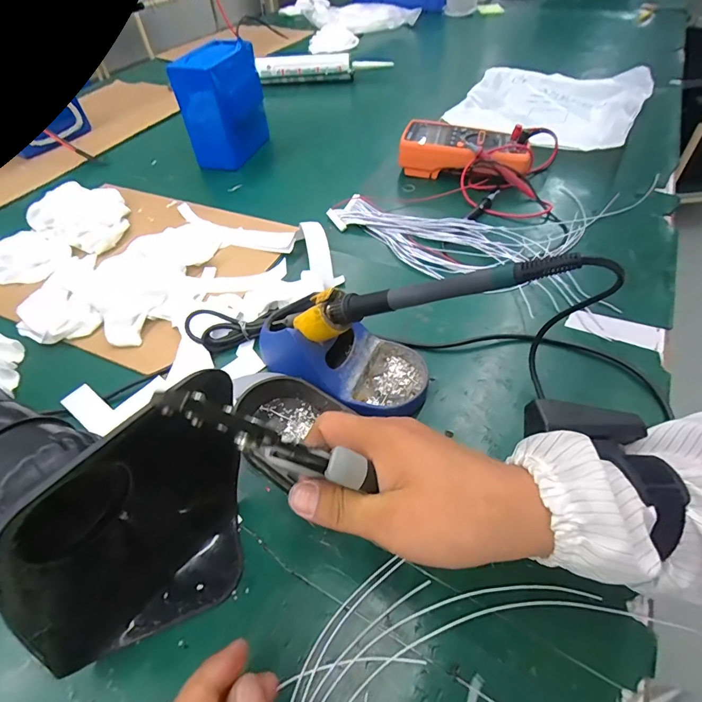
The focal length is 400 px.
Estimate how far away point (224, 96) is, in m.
0.60
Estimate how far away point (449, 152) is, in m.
0.57
